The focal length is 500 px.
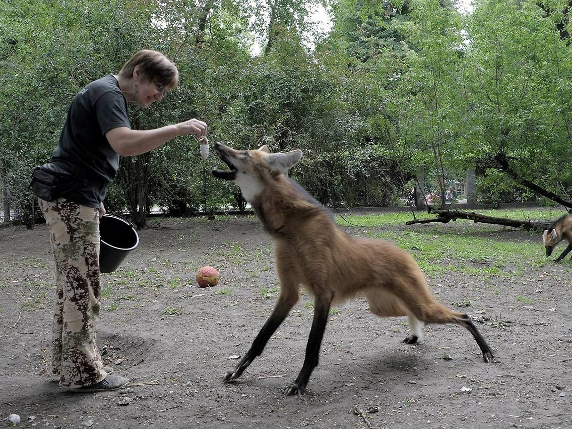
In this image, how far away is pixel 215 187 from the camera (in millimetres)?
10690

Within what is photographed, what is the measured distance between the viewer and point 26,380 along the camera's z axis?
316cm

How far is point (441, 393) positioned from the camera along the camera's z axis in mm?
2801

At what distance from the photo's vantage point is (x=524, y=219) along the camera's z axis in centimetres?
1283

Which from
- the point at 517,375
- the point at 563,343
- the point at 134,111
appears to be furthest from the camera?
the point at 134,111

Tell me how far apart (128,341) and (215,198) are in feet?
25.6

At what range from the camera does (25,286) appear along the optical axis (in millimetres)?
5919

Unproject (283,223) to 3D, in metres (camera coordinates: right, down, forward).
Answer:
(-0.01, 0.05, 3.02)

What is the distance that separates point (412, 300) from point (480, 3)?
44.6 feet

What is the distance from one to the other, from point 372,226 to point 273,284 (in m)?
6.45

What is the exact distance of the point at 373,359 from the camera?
11.3 ft

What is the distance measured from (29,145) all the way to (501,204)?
1571 cm

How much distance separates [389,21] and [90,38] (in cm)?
1939

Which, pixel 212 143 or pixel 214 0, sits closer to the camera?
pixel 212 143

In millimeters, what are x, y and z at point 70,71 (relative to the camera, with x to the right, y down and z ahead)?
(-3689, -2448, 8482)

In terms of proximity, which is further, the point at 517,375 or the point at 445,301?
the point at 445,301

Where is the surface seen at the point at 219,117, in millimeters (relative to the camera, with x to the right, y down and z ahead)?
(-1297, -1900, 9736)

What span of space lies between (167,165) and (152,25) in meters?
2.79

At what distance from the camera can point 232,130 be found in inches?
396

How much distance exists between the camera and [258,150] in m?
3.18

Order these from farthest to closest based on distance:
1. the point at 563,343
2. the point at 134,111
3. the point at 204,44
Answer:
1. the point at 204,44
2. the point at 134,111
3. the point at 563,343

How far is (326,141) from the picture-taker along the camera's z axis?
12.2m
